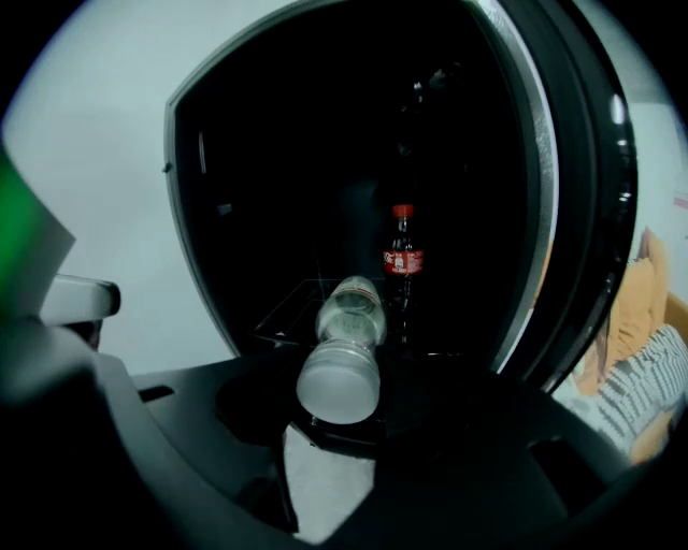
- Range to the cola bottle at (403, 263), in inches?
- approximately 8.2 in
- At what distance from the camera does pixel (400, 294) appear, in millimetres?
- approximately 231 mm
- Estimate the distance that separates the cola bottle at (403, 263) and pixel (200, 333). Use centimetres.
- approximately 64.4 cm
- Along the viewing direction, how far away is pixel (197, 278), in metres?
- approximately 0.171 m
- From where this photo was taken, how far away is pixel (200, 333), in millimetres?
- approximately 421 mm
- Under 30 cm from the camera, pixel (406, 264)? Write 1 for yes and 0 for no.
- 1
